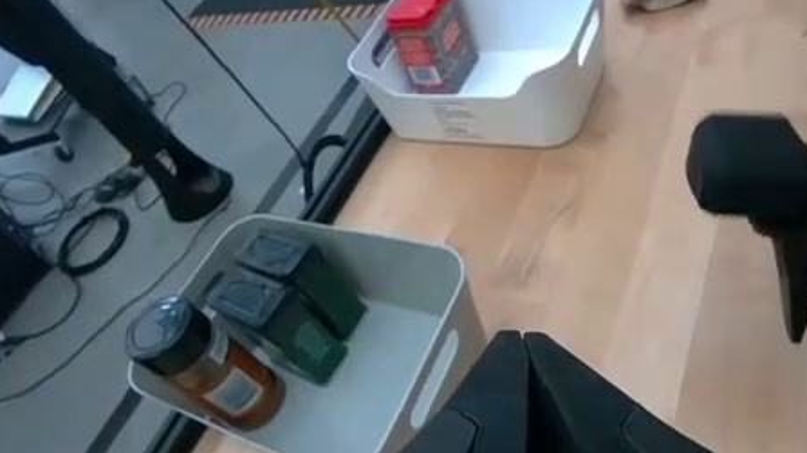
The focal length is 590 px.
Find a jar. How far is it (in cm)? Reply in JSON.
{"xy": [179, 343], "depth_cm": 32.6}
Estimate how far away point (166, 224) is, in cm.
202.7
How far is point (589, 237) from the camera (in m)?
0.411
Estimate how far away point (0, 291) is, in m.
1.988
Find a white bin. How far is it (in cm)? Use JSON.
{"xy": [533, 6], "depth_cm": 51.1}
